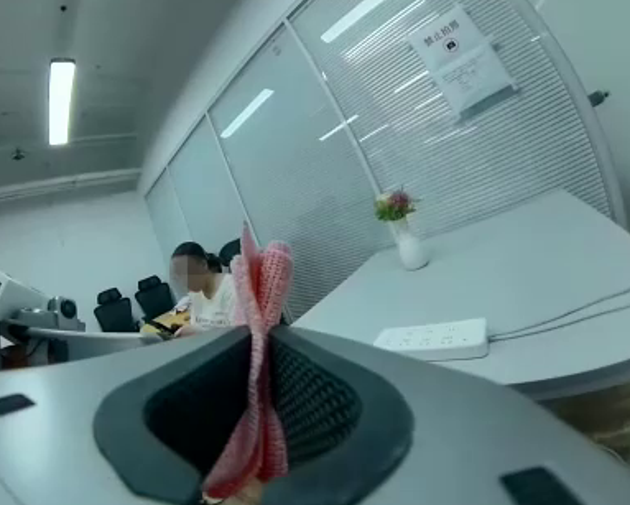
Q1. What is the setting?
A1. It looks like an office with desks, chairs and glass partitions.

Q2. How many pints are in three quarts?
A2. 6 pints

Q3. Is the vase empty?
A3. No, it holds flowers.

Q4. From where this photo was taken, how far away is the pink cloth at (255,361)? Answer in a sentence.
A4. Its depth is about 10 cm.

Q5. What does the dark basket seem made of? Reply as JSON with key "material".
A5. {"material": "plastic"}

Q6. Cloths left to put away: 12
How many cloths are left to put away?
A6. 12 cloths

